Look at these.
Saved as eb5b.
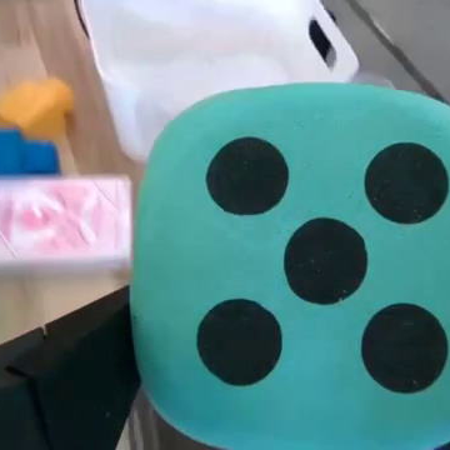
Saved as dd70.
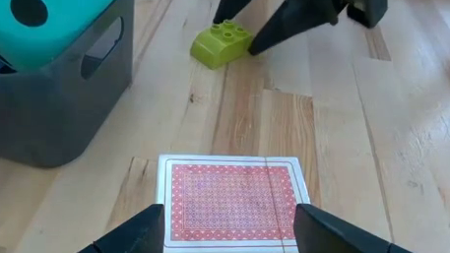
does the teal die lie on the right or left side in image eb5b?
right
